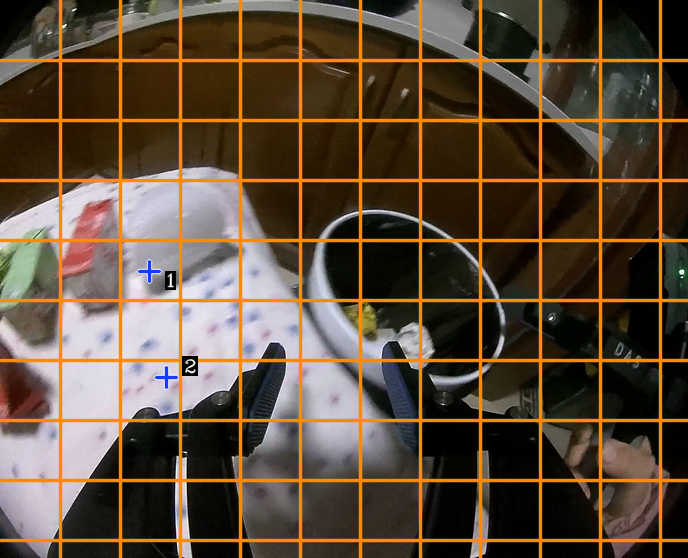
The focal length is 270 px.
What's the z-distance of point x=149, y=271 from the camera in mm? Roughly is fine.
160
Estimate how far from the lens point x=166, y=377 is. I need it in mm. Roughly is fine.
137
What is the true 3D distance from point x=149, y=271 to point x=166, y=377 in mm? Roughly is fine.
77
